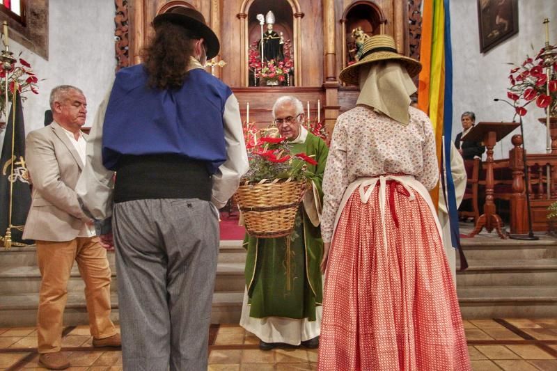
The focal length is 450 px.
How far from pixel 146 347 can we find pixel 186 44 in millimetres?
1099

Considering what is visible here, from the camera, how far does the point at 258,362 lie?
2912mm

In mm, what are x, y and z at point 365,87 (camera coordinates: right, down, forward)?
(422, -478, 2193)

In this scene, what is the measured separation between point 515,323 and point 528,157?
2.49 m

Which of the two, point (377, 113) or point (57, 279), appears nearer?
point (377, 113)

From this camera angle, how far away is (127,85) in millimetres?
1640

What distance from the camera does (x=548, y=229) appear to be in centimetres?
523

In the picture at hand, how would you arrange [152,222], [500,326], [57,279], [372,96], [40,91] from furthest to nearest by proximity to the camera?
1. [40,91]
2. [500,326]
3. [57,279]
4. [372,96]
5. [152,222]

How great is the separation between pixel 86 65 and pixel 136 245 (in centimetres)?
675

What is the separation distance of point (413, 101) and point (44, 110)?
5.31m

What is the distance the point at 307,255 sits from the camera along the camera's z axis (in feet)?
10.3

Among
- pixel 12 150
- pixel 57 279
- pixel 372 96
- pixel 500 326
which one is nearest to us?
pixel 372 96

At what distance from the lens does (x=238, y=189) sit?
7.71 ft

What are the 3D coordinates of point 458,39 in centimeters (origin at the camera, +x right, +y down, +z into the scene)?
(321, -260, 802)

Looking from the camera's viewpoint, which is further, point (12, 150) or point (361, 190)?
point (12, 150)

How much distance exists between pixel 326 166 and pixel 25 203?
411 centimetres

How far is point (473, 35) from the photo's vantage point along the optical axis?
798 cm

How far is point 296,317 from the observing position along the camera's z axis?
3092 millimetres

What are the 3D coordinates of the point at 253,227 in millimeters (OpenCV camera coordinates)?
(-133, 218, 2350)

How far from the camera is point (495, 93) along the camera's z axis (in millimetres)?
7578

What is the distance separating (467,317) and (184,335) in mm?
3032

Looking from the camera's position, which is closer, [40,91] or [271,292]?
[271,292]

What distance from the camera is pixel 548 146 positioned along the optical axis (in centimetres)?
629
